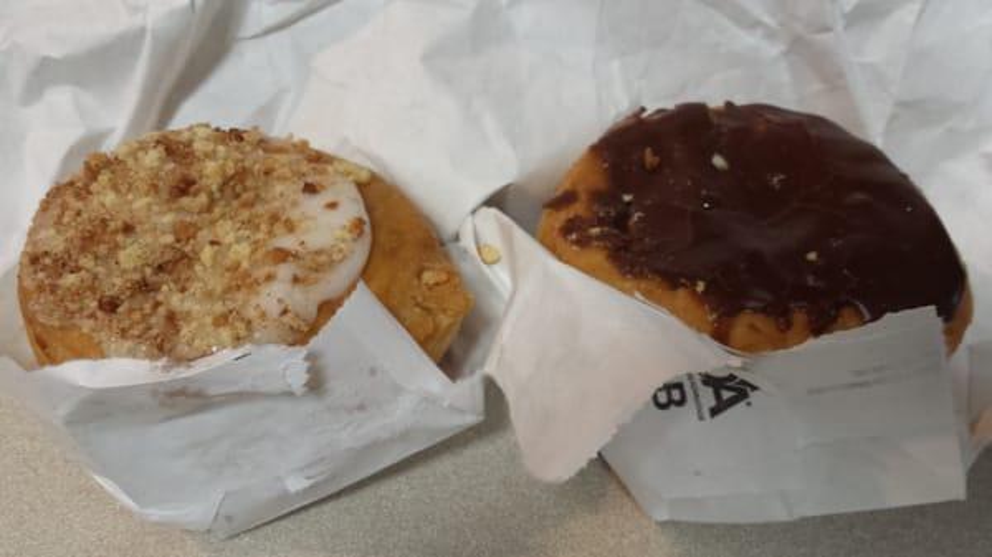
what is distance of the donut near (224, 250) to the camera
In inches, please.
About 12.1 inches.

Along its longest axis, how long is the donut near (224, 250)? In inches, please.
It comes to about 3.5 inches.

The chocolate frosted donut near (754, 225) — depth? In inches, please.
That's 12.4 inches.

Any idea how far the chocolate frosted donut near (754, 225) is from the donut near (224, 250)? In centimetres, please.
roughly 11.1 centimetres

